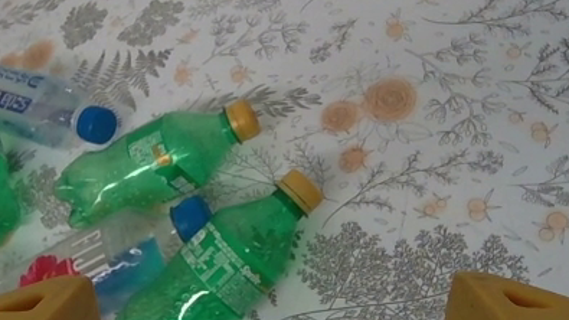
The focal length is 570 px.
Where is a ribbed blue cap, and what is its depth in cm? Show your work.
Position in the image: (97, 124)
Edges: (77, 124), (117, 124)
Apparent span = 117 - 77 = 40 px
True span ~ 3.3 cm
Depth = focal length * true span / apparent span = 570 * 3.3 / 40 = 47.0 cm
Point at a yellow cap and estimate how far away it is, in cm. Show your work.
Position in the image: (294, 183)
Edges: (285, 175), (316, 205)
Apparent span = sqrt((316 - 285)**2 + (205 - 175)**2) = 43 px
True span ~ 2.8 cm
Depth = focal length * true span / apparent span = 570 * 2.8 / 43 = 37.1 cm
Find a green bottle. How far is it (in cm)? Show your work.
Position in the image: (236, 255)
Edges: (188, 242), (251, 306)
Apparent span = sqrt((251 - 188)**2 + (306 - 242)**2) = 90 px
True span ~ 5.5 cm
Depth = focal length * true span / apparent span = 570 * 5.5 / 90 = 34.8 cm
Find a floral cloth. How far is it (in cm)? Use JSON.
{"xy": [471, 32], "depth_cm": 44.0}
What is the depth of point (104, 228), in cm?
39.4
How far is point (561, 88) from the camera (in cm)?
39.3
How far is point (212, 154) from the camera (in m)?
0.425
